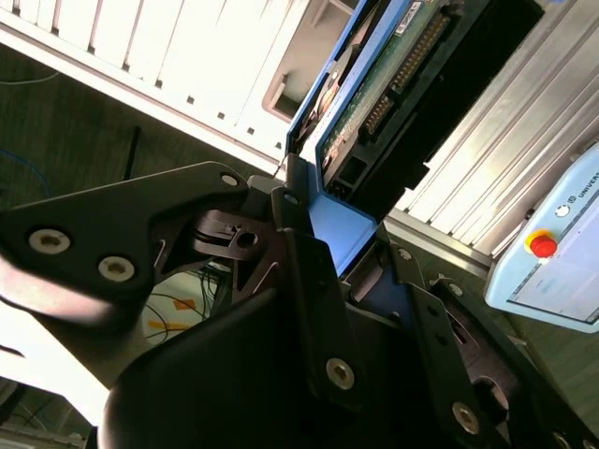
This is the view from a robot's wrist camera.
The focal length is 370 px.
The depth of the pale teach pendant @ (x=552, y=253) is 47.4 cm.
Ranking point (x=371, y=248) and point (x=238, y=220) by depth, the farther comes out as point (x=371, y=248).
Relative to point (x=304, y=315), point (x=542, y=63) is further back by 33.9 cm.
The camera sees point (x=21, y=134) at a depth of 132.3 cm.
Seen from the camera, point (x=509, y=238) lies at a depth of 53.5 cm.
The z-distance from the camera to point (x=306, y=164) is 15.5 cm.
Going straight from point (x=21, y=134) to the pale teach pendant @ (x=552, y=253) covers 161.6 cm.
